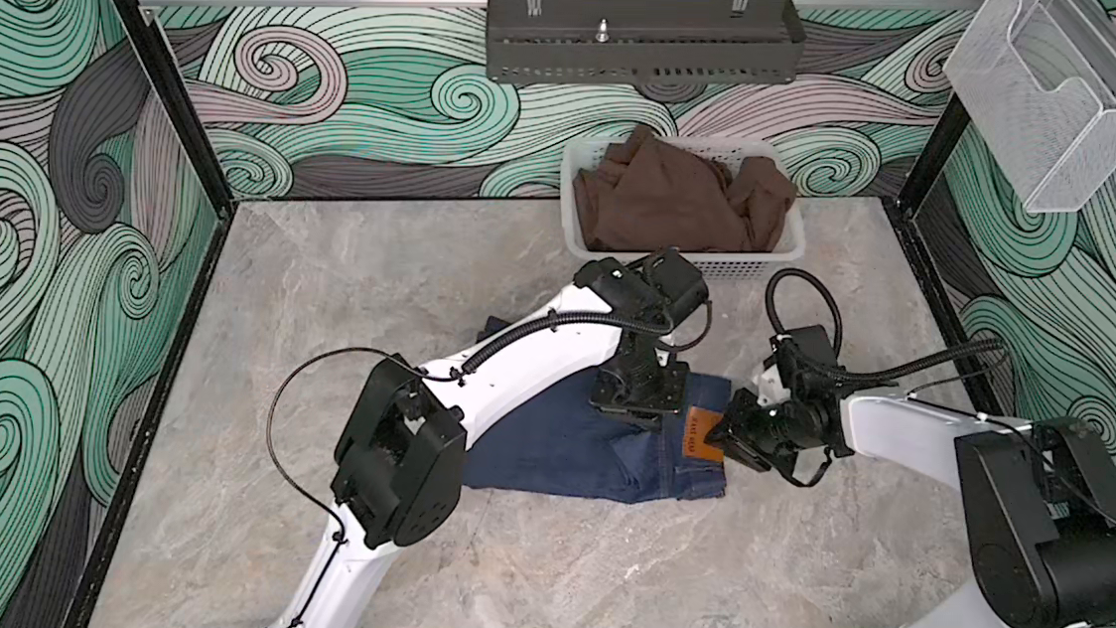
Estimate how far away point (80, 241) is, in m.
0.906
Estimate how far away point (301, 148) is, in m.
1.208
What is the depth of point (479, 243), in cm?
119.2
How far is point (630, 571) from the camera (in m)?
0.851
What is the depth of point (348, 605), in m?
0.608
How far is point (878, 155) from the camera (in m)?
1.242
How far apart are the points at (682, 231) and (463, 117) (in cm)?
39.5
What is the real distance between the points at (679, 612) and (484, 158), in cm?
74.4
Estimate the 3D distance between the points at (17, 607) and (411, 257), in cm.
65.5
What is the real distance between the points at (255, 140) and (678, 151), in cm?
70.3
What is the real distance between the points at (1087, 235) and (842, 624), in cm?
56.4
